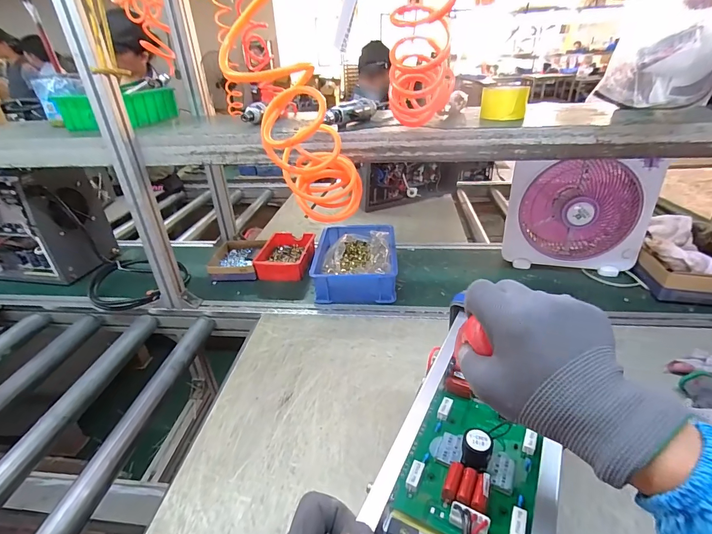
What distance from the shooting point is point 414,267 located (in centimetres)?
103.9

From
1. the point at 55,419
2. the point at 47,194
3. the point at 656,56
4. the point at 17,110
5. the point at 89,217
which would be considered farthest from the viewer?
the point at 17,110

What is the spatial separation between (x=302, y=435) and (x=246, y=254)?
27.17 inches

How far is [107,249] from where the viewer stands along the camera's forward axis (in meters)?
1.14

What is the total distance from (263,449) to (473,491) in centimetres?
38.4

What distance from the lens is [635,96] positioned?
0.58 metres

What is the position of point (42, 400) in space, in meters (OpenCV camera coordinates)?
(-0.728, 0.309, 0.841)

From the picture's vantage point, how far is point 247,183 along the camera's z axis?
6.346ft

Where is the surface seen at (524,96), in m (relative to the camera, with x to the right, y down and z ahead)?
(0.331, -0.335, 0.713)

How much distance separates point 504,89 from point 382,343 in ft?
1.85

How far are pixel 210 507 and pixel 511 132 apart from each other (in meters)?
0.77

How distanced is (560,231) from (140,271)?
120.8 centimetres

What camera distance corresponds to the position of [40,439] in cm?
63.2

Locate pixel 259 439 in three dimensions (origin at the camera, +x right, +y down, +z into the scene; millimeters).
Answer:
(-157, 279, 587)

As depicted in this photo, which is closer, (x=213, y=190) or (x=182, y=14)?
(x=182, y=14)

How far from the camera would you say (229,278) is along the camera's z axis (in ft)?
3.35

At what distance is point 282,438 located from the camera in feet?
1.92

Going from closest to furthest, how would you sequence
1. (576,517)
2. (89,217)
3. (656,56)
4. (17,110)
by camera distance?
1. (576,517)
2. (656,56)
3. (89,217)
4. (17,110)

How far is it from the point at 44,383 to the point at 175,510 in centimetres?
57.4

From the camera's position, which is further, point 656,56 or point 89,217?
point 89,217

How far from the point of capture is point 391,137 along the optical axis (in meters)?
0.69

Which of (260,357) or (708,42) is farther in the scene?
(260,357)

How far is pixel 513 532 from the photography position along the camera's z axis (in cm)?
27.5
